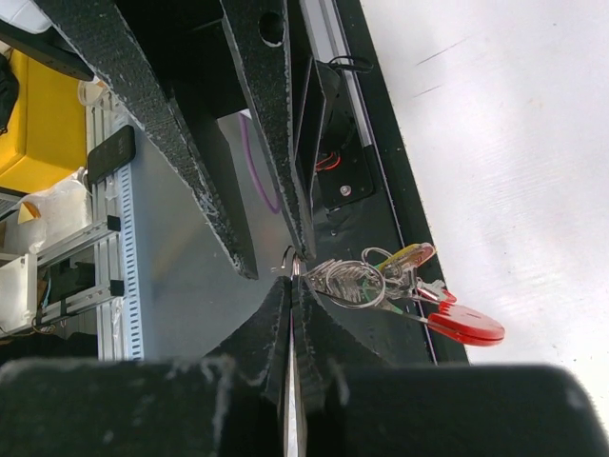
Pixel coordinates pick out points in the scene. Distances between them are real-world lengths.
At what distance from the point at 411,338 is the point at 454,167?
19.9 cm

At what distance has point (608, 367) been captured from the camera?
366mm

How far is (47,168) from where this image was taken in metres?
2.139

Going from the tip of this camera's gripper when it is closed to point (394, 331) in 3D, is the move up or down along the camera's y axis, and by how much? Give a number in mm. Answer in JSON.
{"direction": "down", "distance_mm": 99}

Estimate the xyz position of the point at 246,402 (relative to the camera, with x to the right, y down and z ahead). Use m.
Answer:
(-0.006, 0.018, 0.041)

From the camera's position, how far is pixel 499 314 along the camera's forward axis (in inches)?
16.46

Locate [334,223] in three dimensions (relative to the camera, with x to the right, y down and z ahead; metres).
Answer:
(0.038, -0.007, 0.531)

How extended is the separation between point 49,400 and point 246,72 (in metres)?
0.116

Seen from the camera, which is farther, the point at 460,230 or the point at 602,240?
the point at 460,230

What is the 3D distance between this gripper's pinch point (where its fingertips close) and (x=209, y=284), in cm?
50.3

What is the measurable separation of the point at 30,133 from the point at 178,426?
2.522m

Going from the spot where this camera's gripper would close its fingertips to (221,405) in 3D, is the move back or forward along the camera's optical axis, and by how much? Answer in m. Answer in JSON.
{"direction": "back", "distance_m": 0.118}

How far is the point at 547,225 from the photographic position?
41.1 centimetres

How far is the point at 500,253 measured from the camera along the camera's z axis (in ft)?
1.402

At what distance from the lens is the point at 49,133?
2.155 metres

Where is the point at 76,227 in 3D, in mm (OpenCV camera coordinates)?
(-1238, -7, 2191)

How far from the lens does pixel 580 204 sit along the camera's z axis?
0.399 m

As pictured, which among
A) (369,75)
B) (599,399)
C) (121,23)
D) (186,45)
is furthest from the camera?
(369,75)

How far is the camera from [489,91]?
18.22 inches

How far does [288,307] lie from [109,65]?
0.093 m

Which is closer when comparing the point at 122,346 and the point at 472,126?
the point at 472,126

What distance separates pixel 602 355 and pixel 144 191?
2.305ft

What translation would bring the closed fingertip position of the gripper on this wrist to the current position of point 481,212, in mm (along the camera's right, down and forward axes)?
(195, -36, 295)

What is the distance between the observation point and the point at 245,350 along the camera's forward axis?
0.262 feet

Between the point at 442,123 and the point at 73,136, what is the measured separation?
7.724ft

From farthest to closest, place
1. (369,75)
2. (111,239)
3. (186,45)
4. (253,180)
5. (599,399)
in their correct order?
(111,239), (253,180), (369,75), (599,399), (186,45)

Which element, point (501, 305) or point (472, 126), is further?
point (472, 126)
